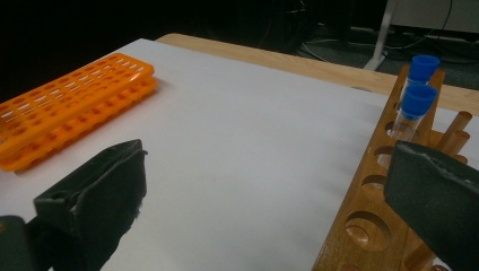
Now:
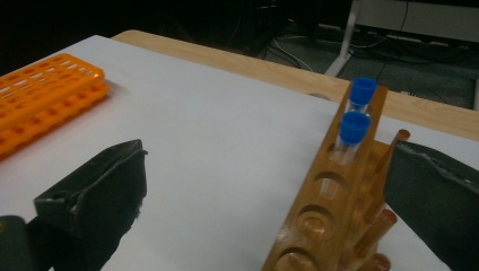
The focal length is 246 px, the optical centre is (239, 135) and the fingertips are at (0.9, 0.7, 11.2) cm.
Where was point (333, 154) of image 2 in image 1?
[392, 132]
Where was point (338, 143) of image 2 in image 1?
[397, 121]
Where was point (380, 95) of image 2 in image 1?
[438, 75]
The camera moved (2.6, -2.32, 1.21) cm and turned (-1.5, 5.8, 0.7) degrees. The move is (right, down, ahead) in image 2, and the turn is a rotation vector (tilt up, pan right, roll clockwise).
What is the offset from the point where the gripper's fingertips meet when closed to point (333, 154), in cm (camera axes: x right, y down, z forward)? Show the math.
Match in image 1: (392, 132)
Lens distortion: small
Without the rotation = (392, 132) rotated by (1.5, -5.8, -0.7) degrees = (359, 124)
Shift in y = 124 - 154 = -30 px
Pixels from centre = 124 - 135 = -11 px
Depth = (focal length * move down - pixels from centre * move ahead) / shift = (246 * (-2.32) - (-11) * 1.21) / (-30) = (-570.72 - (-13.31)) / (-30) = -557.41 / (-30) = 18.6 cm
Right of the camera = (x - centre x) * depth / focal length = (333 - 239) * 18.6 / 246 = 7.1 cm
Down from the camera = (y - centre y) * depth / focal length = (154 - 135) * 18.6 / 246 = 1.4 cm
From the fingertips = (right, down, depth) - fingertips = (7.1, 1.4, 18.6) - (0.9, 0.7, 11.2) = (6.2, 0.7, 7.4) cm
If I closed now, would that point be between the fingertips? no
